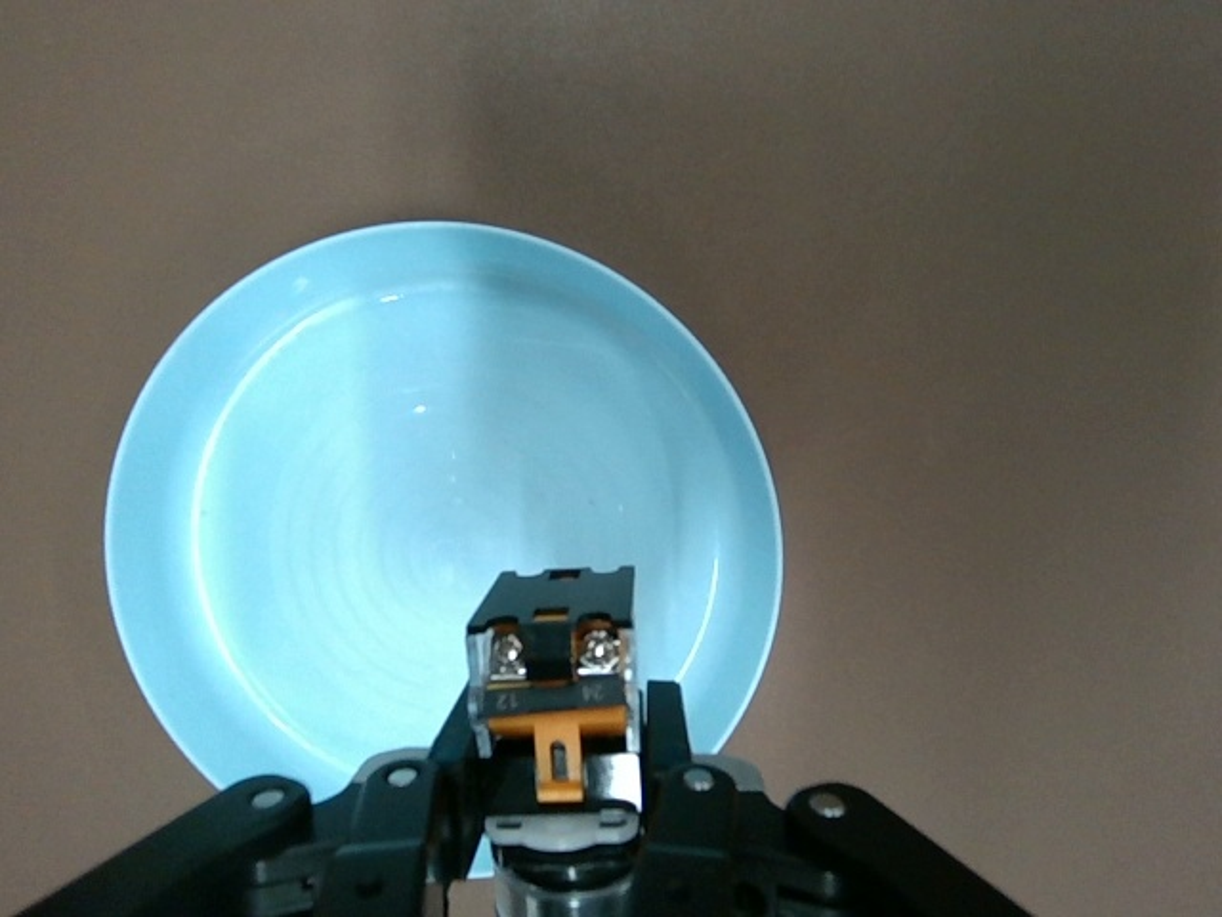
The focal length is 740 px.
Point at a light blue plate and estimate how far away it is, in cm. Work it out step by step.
Position in the image: (422, 409)
Endpoints: (105, 542), (765, 461)
Span in the image = √((765 - 105)² + (542 - 461)²) = 665 px
Real span ≈ 18.1 cm
Depth = focal length · real span / span in the image = 740 · 18.1 / 665 = 20.1 cm
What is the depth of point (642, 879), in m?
0.088
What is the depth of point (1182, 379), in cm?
21.6
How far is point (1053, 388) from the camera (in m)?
0.216
